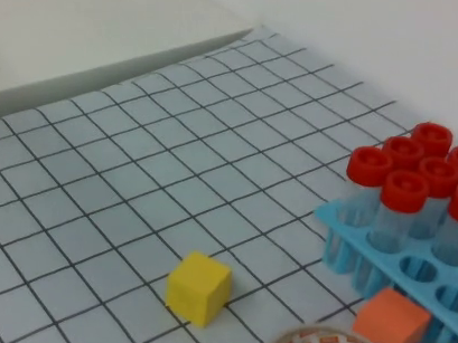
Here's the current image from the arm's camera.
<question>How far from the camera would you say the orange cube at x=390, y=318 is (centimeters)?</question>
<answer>The estimated depth of the orange cube at x=390, y=318 from the camera is 41.6 centimeters.</answer>
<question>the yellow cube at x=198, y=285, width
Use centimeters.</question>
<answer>The real-world width of the yellow cube at x=198, y=285 is close to 4.3 centimeters.</answer>
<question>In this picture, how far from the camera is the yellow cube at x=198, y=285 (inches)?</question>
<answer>The yellow cube at x=198, y=285 sits 17.9 inches from the camera.</answer>
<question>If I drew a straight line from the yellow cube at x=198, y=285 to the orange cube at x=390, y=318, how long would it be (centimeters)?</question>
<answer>The orange cube at x=390, y=318 lies at a distance from the yellow cube at x=198, y=285 of about 12.0 centimeters.</answer>
